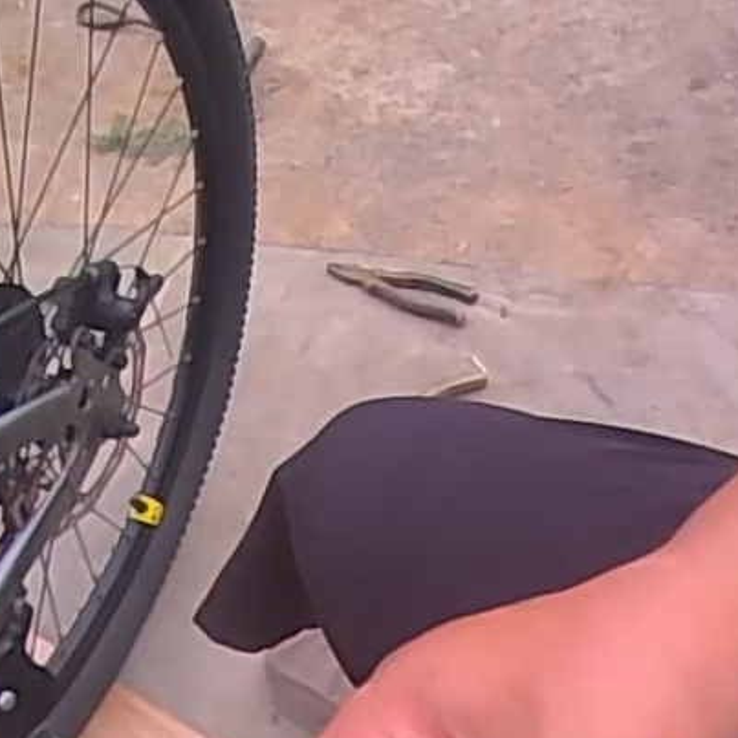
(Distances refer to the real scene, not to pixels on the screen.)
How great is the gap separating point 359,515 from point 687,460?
133mm

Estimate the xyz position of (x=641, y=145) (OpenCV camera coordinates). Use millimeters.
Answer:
(317, -260, 1220)

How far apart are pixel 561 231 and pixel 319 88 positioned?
37.9cm

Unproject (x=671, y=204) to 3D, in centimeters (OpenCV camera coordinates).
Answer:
(33.4, -18.2, 116.4)

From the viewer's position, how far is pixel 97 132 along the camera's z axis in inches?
50.65

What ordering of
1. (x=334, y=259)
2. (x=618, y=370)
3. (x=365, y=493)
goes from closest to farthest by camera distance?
(x=365, y=493), (x=618, y=370), (x=334, y=259)

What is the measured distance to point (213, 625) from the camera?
1.924 feet

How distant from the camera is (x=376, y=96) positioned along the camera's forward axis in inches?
51.68

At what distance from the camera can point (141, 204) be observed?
1.24 meters

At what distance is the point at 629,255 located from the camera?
1124mm

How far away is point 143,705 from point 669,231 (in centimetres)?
70.4

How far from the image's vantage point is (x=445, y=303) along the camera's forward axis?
109.0 centimetres

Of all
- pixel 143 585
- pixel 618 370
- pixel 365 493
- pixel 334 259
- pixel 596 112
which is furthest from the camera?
pixel 596 112

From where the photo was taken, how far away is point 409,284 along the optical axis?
1113mm

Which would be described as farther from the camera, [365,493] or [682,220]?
[682,220]

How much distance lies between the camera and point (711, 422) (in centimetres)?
99.7

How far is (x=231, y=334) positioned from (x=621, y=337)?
39.2 cm

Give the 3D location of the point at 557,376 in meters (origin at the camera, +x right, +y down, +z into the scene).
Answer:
(0.183, 0.007, 1.036)

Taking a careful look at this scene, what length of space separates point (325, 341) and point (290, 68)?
457mm

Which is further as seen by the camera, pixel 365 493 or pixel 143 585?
pixel 143 585

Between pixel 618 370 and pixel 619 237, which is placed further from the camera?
pixel 619 237

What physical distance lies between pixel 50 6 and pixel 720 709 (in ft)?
4.69

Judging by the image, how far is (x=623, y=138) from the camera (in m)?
1.23
